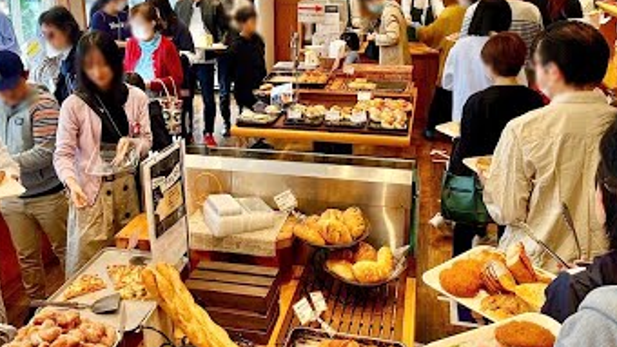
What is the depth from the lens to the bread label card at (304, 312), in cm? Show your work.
Opposite edges: (298, 300), (309, 323)
Real size across the line of sight ≈ 7.1 cm
Size in the image = √((309 - 298)² + (323 - 300)²) = 25 px
Focal length ≈ 700 px
Distance from the camera = focal length × real size / size in the image = 700 × 7.1 / 25 = 198.8 cm
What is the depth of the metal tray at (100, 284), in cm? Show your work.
Opposite edges: (50, 298), (148, 298)
Real size across the line of sight ≈ 27.9 cm
Size in the image = 148 - 50 = 98 px
Distance from the camera = focal length × real size / size in the image = 700 × 27.9 / 98 = 199.3 cm
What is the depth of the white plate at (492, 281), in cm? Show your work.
Opposite edges: (422, 278), (553, 275)
Real size across the line of sight ≈ 36.7 cm
Size in the image = √((553 - 422)² + (278 - 275)²) = 131 px
Distance from the camera = focal length × real size / size in the image = 700 × 36.7 / 131 = 196.1 cm
